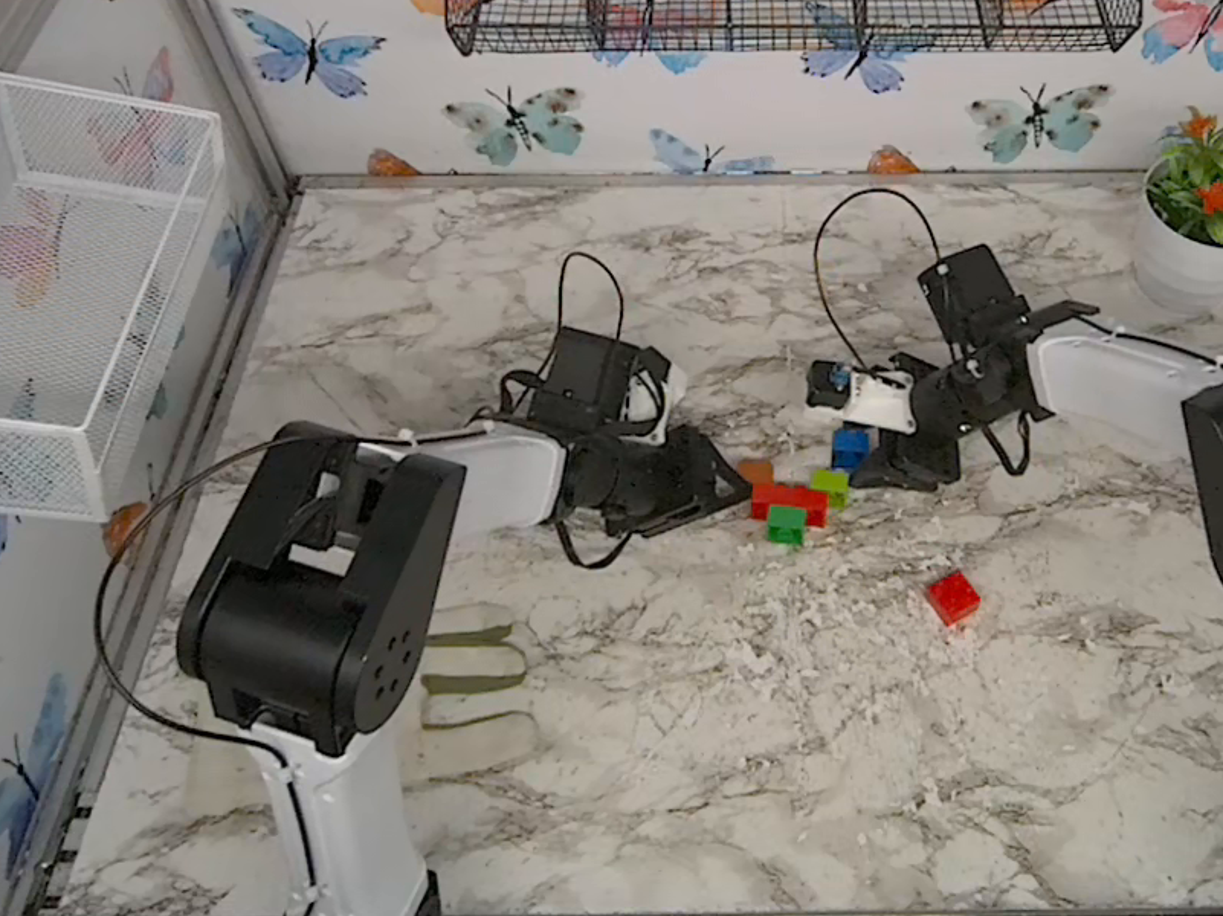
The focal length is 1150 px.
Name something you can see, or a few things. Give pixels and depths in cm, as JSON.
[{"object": "green strap loop", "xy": [461, 681], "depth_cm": 89.0}, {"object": "white mesh basket", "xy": [28, 296], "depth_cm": 88.0}, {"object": "potted artificial plant", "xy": [1214, 209], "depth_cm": 100.8}]
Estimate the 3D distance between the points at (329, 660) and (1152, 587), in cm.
67.6
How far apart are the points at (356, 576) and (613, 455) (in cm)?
34.5
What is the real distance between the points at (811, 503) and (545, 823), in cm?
31.5
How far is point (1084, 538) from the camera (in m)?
0.972
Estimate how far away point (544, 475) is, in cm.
71.7
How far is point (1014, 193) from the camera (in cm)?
122.8
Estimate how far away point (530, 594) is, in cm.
93.9
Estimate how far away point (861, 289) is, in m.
1.146
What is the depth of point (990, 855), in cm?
81.5
